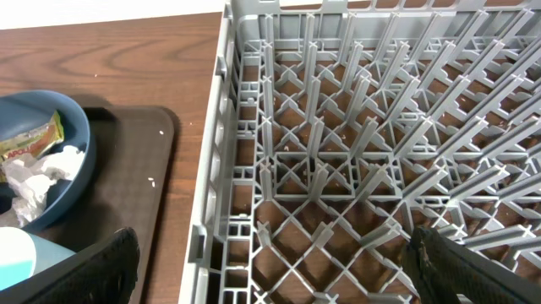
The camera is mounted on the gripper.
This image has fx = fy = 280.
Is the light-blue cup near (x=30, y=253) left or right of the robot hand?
Confirmed: left.
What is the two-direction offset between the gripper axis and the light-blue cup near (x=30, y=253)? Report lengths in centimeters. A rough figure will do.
Move the gripper 20 centimeters to the left and 11 centimeters down.
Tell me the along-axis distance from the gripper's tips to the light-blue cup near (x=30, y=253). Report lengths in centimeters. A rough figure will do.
Looks like 10 centimeters.
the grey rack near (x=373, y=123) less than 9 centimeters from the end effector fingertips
no
